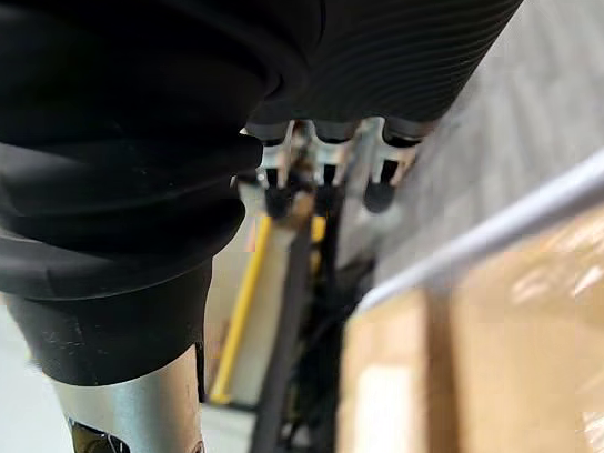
Q: Depth comparison between the point at (2, 231) and the point at (126, 375): which is farther?
A: point at (126, 375)
Q: What's the distance to the point at (435, 98) from the camera position? In millimetres, please. Leave out the unit.
A: 87
Q: Where along the depth axis is the point at (239, 144), counting from the camera? In millimetres, please. Leave out the unit.
A: 64
Q: depth from camera for the point at (390, 41)
In millimetres, please. Leave out the unit.
A: 68
Q: I'm wondering how far the point at (390, 41) is from the point at (435, 98). In millimetres, please. Leave out the unit.
A: 26
Q: What's the distance from my viewpoint to the point at (479, 39)? In millimetres, please. Leave out the unit.
A: 70
Q: At what distance from the camera does the point at (90, 364) appear? In millimetres, please. Leave out the unit.
A: 69
Q: How far apart, point to point, are the point at (90, 364) and the point at (239, 144)? In millimetres, please. Leave out the unit.
A: 58
